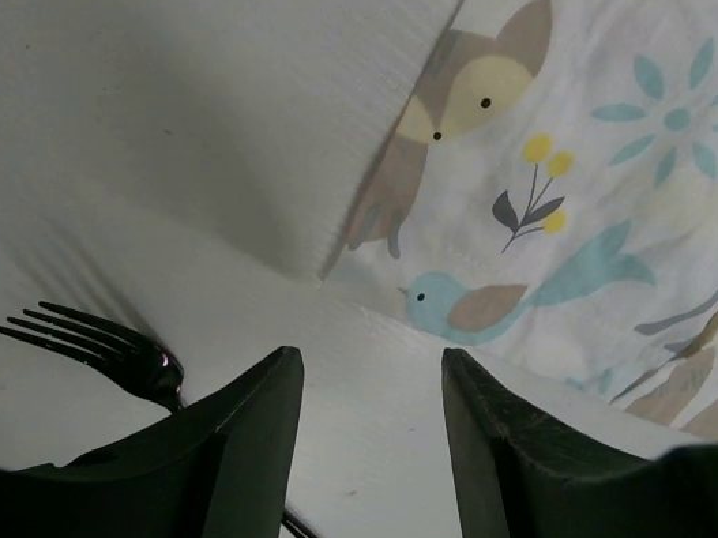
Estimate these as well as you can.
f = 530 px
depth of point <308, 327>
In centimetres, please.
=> ~17.4 cm.
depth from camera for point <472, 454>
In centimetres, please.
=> ~9.5 cm.
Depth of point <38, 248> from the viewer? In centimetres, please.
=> ~15.7 cm.
